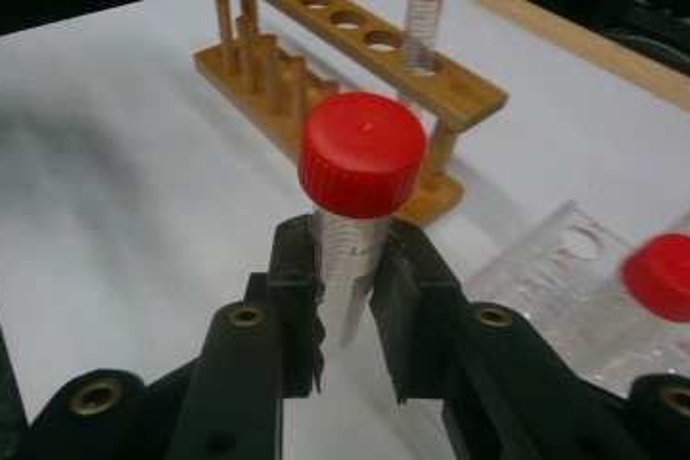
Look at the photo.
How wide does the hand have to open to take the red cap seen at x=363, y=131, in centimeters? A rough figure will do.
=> To fit around the red cap seen at x=363, y=131, the fingers should spread 2 centimetres.
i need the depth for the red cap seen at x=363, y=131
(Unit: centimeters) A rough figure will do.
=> Seen from the camera, the red cap seen at x=363, y=131 lies at a depth of 7 centimetres.
